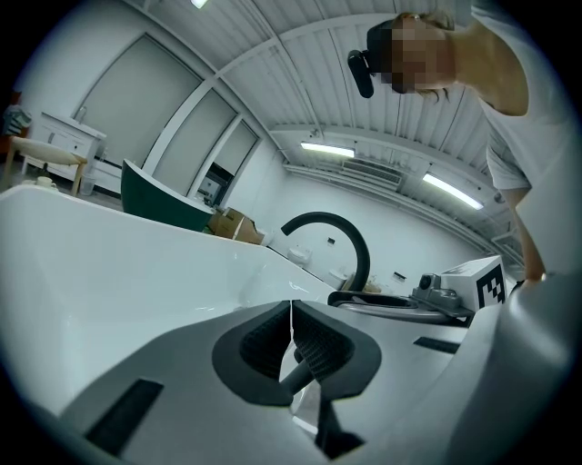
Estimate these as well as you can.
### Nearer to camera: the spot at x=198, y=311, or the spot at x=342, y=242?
the spot at x=198, y=311

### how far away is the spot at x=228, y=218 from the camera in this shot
7.8 feet

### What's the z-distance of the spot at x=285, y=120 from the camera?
8.3 feet

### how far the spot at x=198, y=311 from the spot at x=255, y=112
11.6 feet

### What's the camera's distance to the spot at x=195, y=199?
8.4 feet

